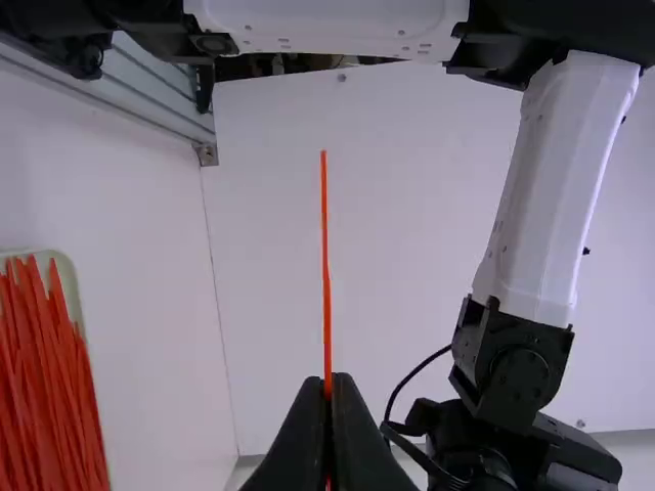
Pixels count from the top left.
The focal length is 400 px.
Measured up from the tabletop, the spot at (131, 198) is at 0.0 centimeters.
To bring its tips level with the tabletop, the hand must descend 27.5 centimeters.
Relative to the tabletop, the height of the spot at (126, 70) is 3.5 centimeters.
